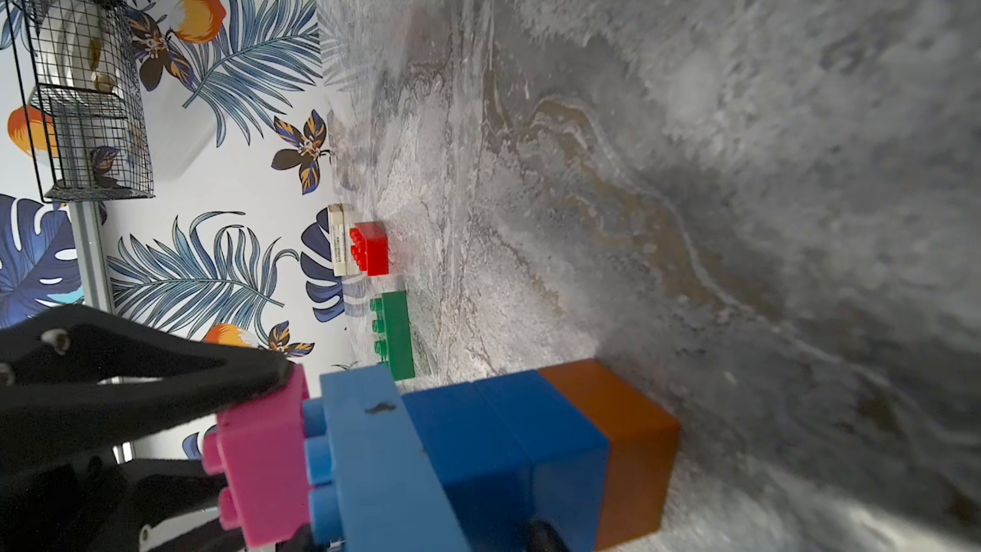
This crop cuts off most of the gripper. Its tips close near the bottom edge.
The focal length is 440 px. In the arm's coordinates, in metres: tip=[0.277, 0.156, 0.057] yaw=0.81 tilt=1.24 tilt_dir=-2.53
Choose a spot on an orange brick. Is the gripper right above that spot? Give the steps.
Orange brick: at (632, 454)
Where the gripper would land: (644, 490)
Gap right in the image ≈ 0.008 m (as if seen from straight overhead; perspective puts the point's pixel left of the landing spot)
Gap up in the image ≈ 0.019 m
Image right, in the arm's axes = (cos(yaw), sin(yaw)) = (cos(0.81), sin(0.81)) = (0.689, 0.724)
Image up, in the arm's axes = (-sin(yaw), cos(yaw)) = (-0.724, 0.689)
Move = gap right × image right + gap up × image up = 0.008 × (0.689, 0.724) + 0.019 × (-0.724, 0.689) = (-0.008, 0.019) m
New position = tip + move = (0.277, 0.156) + (-0.008, 0.019) = (0.269, 0.175) m
Distance to move = √((-0.008)² + 0.019²) = 0.021 m
Lined up (within 0.02 m)? 0.021 ≥ 0.02, so no
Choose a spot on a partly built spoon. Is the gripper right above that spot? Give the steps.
Partly built spoon: at (505, 459)
Where the gripper would land: (644, 490)
Gap right in the image ≈ 0.005 m (as if seen from straight overhead; perspective puts the point's pixel left of the landing spot)
Gap up in the image ≈ 0.023 m
Image right, in the arm's axes = (cos(yaw), sin(yaw)) = (cos(0.81), sin(0.81)) = (0.689, 0.724)
Image up, in the arm's axes = (-sin(yaw), cos(yaw)) = (-0.724, 0.689)
Move = gap right × image right + gap up × image up = 0.005 × (0.689, 0.724) + 0.023 × (-0.724, 0.689) = (-0.013, 0.019) m
New position = tip + move = (0.277, 0.156) + (-0.013, 0.019) = (0.264, 0.175) m
Distance to move = √((-0.013)² + 0.019²) = 0.023 m
Lined up (within 0.02 m)? 0.023 ≥ 0.02, so no
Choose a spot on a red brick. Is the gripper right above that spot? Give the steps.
Red brick: at (370, 249)
Where the gripper would land: (644, 490)
Gap right in the image ≈ -0.287 m
Gap up in the image ≈ 0.013 m
Image right, in the arm's axes = (cos(yaw), sin(yaw)) = (cos(0.81), sin(0.81)) = (0.689, 0.724)
Image up, in the arm's axes = (-sin(yaw), cos(yaw)) = (-0.724, 0.689)
Move = gap right × image right + gap up × image up = -0.287 × (0.689, 0.724) + 0.013 × (-0.724, 0.689) = (-0.207, -0.199) m
New position = tip + move = (0.277, 0.156) + (-0.207, -0.199) = (0.070, -0.043) m
Distance to move = √((-0.207)² + (-0.199)²) = 0.287 m
Lined up (within 0.02 m)? 0.287 ≥ 0.02, so no
